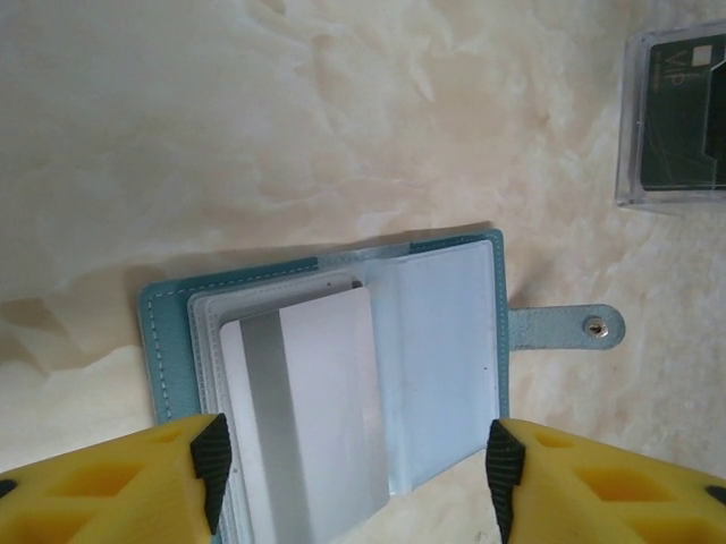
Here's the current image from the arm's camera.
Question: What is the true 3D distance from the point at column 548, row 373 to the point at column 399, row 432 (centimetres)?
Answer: ~12.2 cm

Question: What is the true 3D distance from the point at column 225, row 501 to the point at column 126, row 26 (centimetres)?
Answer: ~13.7 cm

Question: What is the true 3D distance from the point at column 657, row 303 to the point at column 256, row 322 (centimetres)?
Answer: ~32.6 cm

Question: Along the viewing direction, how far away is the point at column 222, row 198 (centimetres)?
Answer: ~13.7 cm

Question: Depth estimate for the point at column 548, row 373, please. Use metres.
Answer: ~0.252 m

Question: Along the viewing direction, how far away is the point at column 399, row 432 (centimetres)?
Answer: ~17.3 cm

